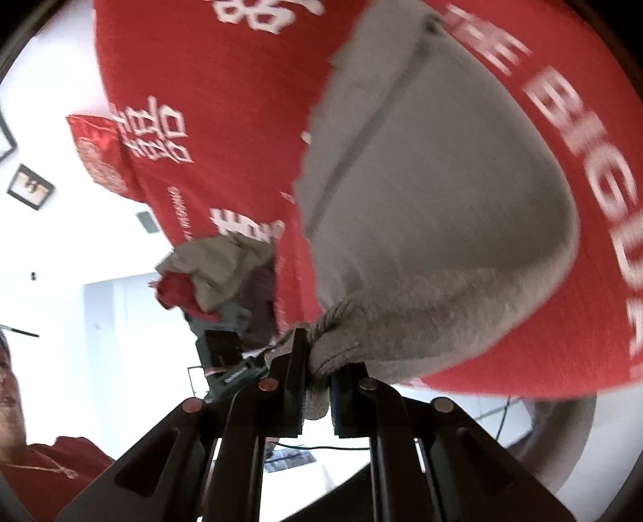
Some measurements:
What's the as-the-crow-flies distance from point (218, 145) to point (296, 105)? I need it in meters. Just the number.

0.23

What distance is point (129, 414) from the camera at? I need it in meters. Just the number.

1.72

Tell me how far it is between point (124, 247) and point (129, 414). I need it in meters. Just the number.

1.82

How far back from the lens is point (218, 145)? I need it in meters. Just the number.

0.50

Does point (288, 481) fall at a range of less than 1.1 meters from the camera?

nope

